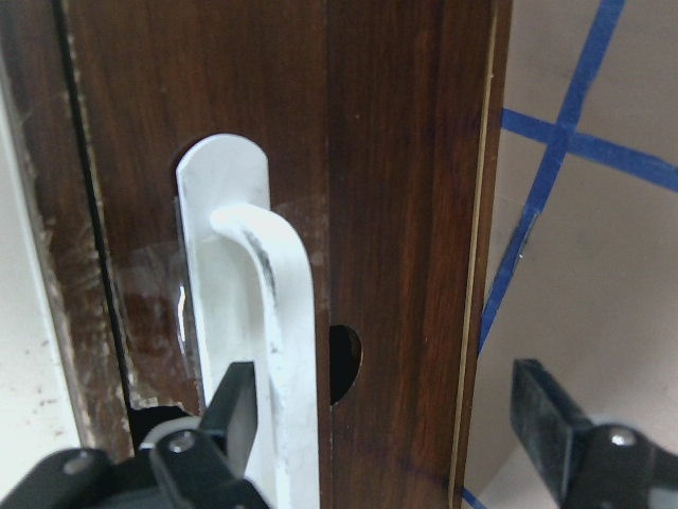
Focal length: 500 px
What is the vertical displacement of the handle at (265,319) from the gripper axis in the gripper's frame, in inches? Roughly is fine.
up 1

Gripper aimed at the drawer at (404,213), within 1 inch?
no

Test item: indicate whether the handle at (265,319) is located left or right of the gripper.
left

Would moving the gripper 1.3 inches in its pointing direction leave it still before the drawer at (404,213)?
yes

